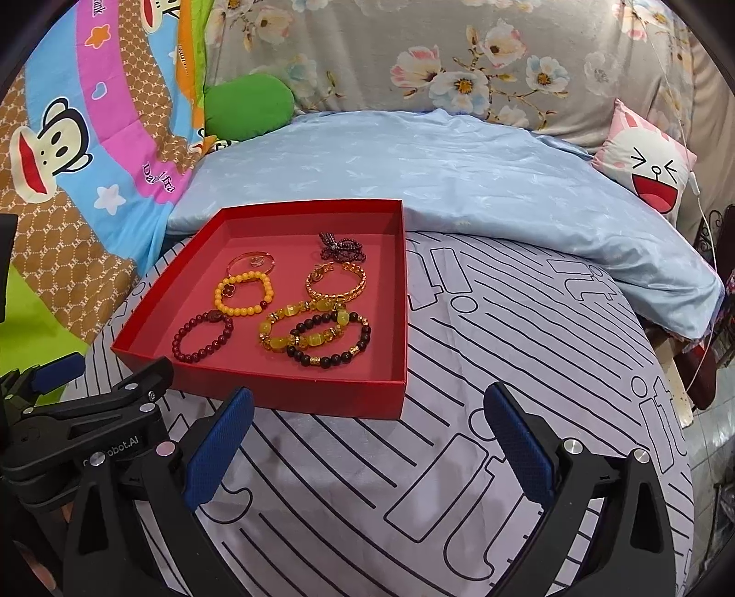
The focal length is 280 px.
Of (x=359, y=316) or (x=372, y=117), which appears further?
(x=372, y=117)

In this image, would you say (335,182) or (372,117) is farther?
(372,117)

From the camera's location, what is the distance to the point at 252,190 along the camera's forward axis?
15.17 inches

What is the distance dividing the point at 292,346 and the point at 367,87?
100.7 cm

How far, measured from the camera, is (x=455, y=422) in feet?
0.578

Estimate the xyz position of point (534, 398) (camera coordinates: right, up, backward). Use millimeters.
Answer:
(125, -68, -182)

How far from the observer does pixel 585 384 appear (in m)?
0.184

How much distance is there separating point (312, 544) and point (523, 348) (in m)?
0.217

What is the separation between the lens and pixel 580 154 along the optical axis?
0.696m

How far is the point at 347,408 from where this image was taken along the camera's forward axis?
171 millimetres

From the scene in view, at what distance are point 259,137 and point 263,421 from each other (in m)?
0.896

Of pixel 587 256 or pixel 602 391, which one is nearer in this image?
pixel 602 391

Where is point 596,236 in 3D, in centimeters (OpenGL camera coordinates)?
(32.7, 10.5, -30.3)

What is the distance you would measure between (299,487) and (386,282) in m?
0.200

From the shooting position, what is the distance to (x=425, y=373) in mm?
206

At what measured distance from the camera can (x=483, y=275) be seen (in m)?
0.285

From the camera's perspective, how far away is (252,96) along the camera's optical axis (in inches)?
27.64
